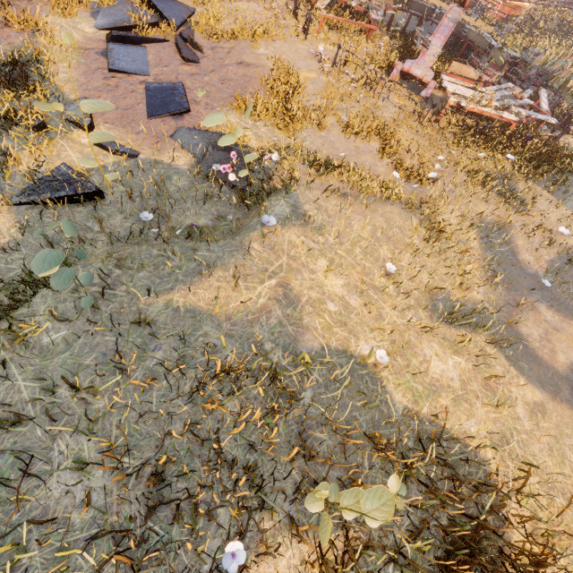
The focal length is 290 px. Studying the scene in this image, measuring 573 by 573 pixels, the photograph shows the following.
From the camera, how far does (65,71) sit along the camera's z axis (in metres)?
7.26

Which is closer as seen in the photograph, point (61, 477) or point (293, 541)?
point (61, 477)

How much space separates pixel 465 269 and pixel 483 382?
2778mm

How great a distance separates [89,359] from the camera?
3.31 meters

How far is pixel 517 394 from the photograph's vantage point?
490 cm

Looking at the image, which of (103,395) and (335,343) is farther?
(335,343)

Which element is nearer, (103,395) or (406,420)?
(103,395)

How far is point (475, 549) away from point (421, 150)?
32.5 feet

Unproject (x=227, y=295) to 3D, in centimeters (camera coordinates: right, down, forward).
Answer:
(-85, 14, 416)

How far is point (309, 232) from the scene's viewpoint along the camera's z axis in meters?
5.32

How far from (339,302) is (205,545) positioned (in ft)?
11.1

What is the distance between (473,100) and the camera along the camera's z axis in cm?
1038

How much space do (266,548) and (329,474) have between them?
3.31ft

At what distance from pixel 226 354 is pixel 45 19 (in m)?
11.3

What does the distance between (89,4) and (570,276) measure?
16243mm

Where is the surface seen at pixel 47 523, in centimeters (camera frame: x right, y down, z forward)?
(-216, 214, 258)

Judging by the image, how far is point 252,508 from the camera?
2.99 meters

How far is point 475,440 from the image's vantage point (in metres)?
4.16

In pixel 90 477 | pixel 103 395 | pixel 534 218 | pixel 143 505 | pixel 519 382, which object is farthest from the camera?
pixel 534 218

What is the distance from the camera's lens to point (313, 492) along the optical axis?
270cm

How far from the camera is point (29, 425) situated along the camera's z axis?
9.47 feet

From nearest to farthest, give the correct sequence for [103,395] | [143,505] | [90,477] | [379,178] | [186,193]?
1. [90,477]
2. [143,505]
3. [103,395]
4. [186,193]
5. [379,178]

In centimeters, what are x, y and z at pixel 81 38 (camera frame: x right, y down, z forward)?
(-583, -705, 812)
